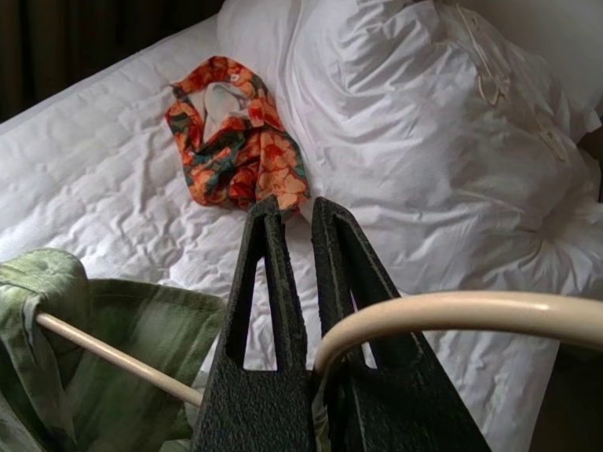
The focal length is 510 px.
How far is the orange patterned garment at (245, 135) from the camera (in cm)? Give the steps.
Actual size ≈ 22.1 cm
Edges: (181, 157), (281, 124)
Size in the image = √((281 - 181)² + (157 - 124)²) = 105 px
Distance = focal length × actual size / size in the image = 510 × 22.1 / 105 = 107.3 cm
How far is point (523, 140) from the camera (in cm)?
99.4
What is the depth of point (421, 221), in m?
0.962
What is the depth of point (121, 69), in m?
1.203
